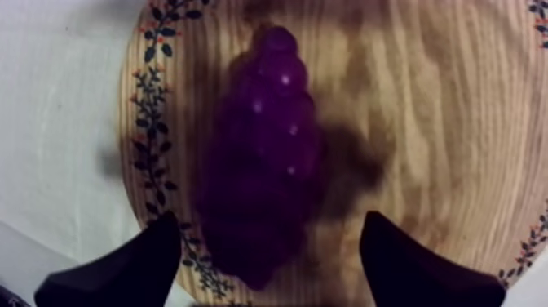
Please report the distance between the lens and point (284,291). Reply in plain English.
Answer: Point (284,291) sits about 19 centimetres away.
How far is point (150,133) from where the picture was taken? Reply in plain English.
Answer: The depth is 16 centimetres.
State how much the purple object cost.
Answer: I can't tell its price from the photo.
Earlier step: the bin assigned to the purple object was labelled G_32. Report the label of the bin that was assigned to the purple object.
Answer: The bin assigned to the purple object was labelled G_32.
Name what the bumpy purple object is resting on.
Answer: A round wood-grain surface.
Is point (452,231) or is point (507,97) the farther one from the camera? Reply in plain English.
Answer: Point (452,231) is deeper.
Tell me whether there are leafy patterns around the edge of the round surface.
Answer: Yes, there are.
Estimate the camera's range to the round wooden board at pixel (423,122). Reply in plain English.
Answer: About 16 centimetres from the camera.
